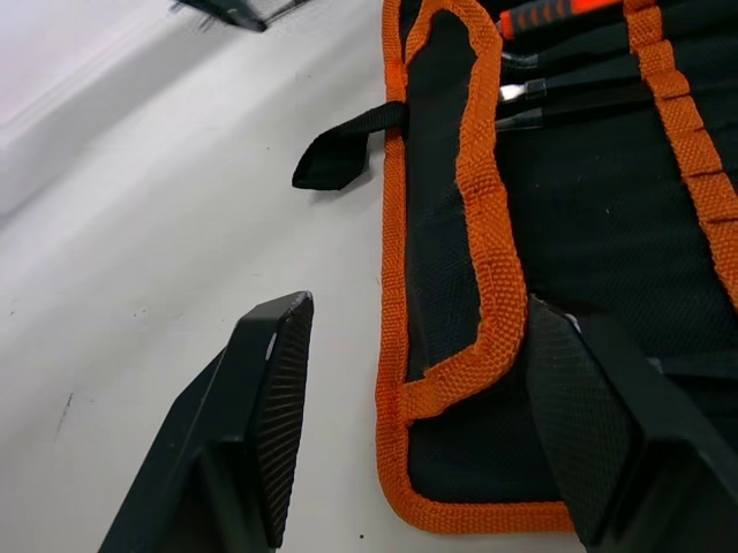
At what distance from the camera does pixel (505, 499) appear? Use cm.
10 cm
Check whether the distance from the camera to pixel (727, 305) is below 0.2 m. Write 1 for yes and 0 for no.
1
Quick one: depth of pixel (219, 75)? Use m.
0.27 m
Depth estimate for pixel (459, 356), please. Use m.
0.11 m
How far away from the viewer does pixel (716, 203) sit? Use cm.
11 cm
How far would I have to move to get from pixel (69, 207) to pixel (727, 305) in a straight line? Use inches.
12 in
